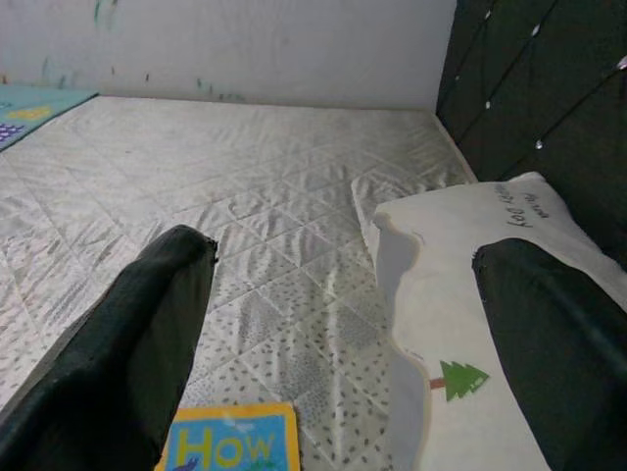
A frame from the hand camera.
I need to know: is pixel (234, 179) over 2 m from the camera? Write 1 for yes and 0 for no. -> 0
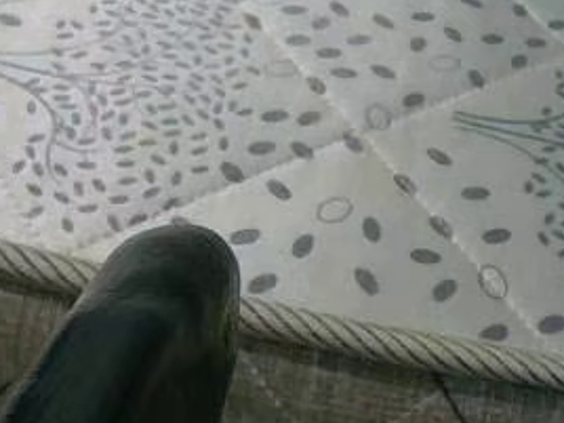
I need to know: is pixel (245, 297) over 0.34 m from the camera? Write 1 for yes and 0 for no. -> 0
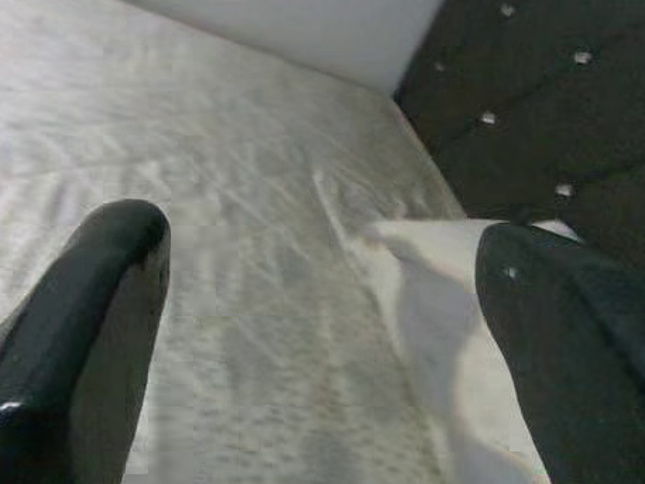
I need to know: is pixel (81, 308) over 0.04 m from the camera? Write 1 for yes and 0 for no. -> 1
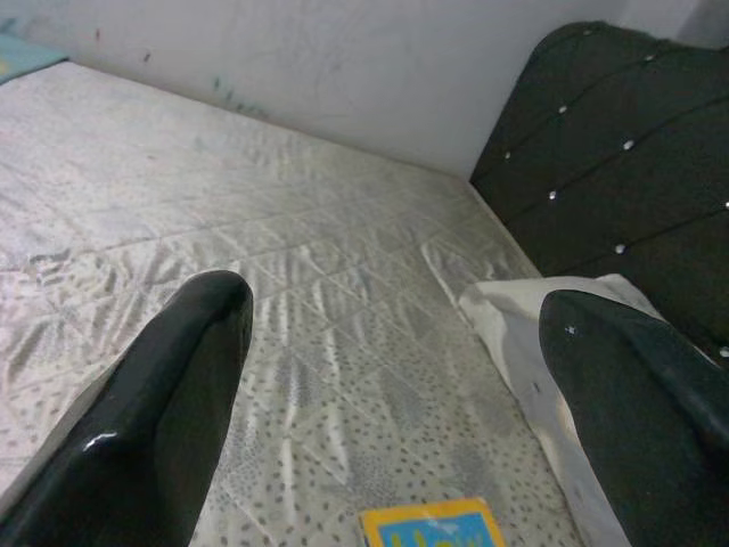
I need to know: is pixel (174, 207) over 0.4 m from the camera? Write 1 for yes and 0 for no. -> 1
